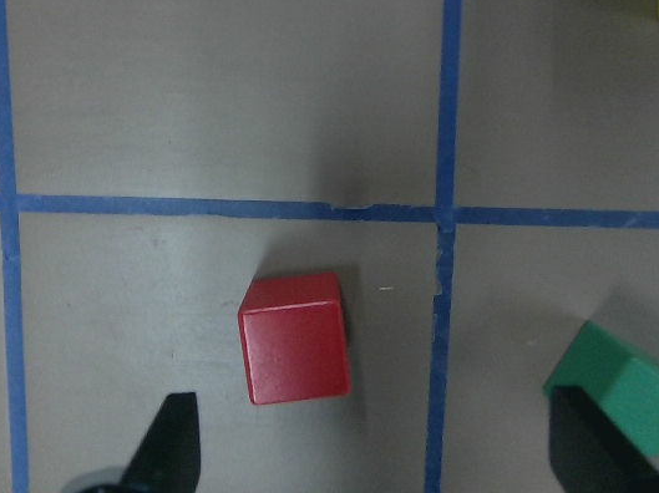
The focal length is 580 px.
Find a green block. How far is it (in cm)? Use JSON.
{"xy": [654, 406], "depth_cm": 27.8}
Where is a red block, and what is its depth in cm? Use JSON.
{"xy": [289, 315], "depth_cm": 27.2}
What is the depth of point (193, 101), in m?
0.31
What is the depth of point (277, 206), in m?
0.32
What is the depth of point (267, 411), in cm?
33.3
